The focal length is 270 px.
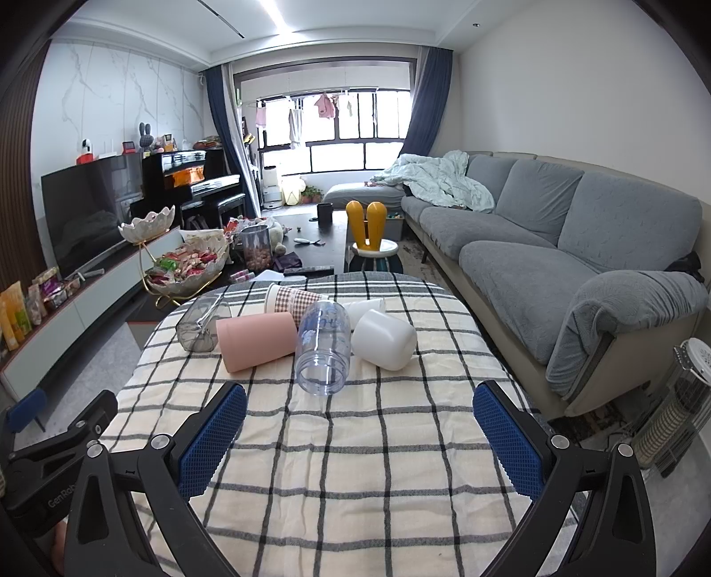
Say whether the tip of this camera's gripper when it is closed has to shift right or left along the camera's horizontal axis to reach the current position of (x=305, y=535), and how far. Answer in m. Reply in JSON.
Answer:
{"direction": "left", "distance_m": 0.047}

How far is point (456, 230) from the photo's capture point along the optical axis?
4.115 ft

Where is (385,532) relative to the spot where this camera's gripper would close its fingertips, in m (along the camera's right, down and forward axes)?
(0.021, 0.155, 0.042)

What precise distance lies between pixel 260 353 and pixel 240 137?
3640mm

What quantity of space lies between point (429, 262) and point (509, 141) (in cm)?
143.8

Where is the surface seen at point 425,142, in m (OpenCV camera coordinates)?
(0.808, -2.012, 2.872)

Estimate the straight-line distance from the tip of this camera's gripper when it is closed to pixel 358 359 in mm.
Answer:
246

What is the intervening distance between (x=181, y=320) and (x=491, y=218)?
5.536 ft

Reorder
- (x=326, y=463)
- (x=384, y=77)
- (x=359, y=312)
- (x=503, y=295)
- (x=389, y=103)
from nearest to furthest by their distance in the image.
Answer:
(x=326, y=463), (x=359, y=312), (x=503, y=295), (x=384, y=77), (x=389, y=103)

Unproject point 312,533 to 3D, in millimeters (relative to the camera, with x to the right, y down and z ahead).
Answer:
(-40, 194, 170)

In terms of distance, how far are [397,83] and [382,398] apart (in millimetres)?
4543

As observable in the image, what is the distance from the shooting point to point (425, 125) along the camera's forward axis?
276.4 cm

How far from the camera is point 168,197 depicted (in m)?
1.885

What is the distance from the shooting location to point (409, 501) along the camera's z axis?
0.644ft

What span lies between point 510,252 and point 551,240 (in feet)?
1.854

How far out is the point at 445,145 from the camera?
2.891 meters

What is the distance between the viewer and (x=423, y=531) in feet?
0.552

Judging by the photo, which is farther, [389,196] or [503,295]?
[389,196]

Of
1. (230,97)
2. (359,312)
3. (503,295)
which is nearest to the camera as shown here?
(359,312)

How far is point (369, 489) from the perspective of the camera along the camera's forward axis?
21.0 centimetres

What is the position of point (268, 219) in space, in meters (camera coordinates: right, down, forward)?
(-0.393, -0.373, 1.100)

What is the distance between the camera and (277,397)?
31.3 centimetres

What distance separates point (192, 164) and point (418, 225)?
246.7 cm

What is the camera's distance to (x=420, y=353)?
0.375 metres

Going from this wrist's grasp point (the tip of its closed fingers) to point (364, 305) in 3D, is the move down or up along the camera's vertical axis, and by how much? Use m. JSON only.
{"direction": "up", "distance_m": 0.037}

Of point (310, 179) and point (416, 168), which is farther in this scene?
point (310, 179)

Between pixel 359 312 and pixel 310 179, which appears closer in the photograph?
pixel 359 312
